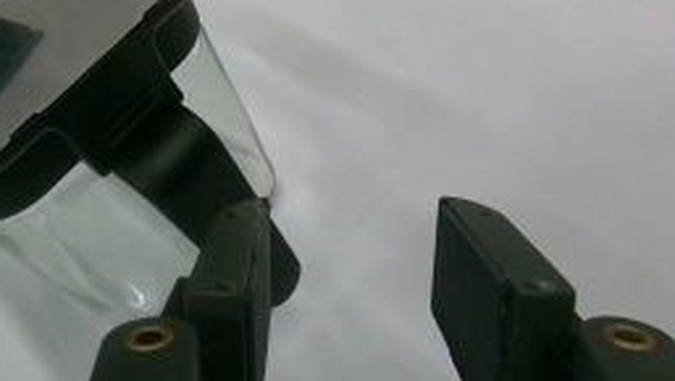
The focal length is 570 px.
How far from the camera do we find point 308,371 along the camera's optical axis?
0.15 metres

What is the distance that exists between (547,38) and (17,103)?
0.565 ft

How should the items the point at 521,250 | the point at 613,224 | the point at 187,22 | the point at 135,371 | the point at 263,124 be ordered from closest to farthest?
1. the point at 135,371
2. the point at 521,250
3. the point at 187,22
4. the point at 613,224
5. the point at 263,124

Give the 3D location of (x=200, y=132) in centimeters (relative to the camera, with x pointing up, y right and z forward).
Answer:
(1.1, -2.6, 10.6)

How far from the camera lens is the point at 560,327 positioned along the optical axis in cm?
7.3

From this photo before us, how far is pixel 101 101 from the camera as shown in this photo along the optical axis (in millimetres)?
96

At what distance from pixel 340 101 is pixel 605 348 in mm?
149

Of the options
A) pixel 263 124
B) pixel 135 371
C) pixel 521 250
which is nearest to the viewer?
pixel 135 371

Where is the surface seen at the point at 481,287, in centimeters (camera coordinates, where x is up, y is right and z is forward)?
(-1.4, 2.0, 8.1)

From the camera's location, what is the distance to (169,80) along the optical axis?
0.347 ft

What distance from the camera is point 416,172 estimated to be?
182mm

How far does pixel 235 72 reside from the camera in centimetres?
22.5

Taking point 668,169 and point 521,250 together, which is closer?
point 521,250

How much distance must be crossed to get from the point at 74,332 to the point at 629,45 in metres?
0.20

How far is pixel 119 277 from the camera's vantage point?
7.17 inches

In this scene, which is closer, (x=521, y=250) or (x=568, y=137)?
(x=521, y=250)

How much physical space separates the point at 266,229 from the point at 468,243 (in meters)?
0.03

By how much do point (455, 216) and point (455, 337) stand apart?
2.0cm

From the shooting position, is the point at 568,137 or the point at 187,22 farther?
the point at 568,137

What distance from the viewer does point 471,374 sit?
8.6 centimetres

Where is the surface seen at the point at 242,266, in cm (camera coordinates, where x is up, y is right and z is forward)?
(-1.0, -1.3, 7.7)

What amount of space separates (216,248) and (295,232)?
3.81 inches

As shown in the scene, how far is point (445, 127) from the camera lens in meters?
0.19
